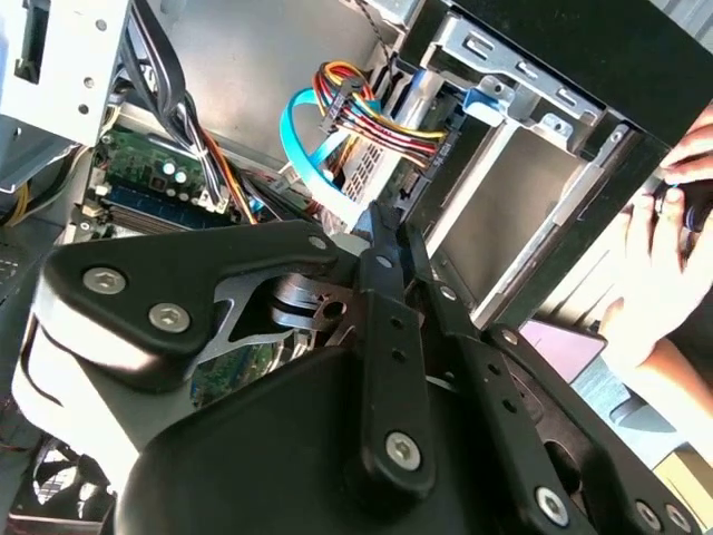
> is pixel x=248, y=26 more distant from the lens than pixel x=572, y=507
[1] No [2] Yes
2
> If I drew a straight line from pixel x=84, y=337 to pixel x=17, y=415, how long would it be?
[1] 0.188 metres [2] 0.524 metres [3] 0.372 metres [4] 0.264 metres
3
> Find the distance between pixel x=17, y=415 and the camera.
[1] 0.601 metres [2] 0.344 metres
2
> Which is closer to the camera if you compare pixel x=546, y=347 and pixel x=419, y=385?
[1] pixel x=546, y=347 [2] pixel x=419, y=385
2
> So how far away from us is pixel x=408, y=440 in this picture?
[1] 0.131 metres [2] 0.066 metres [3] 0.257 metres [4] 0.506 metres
2
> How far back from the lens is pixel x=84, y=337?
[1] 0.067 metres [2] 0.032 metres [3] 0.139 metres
1
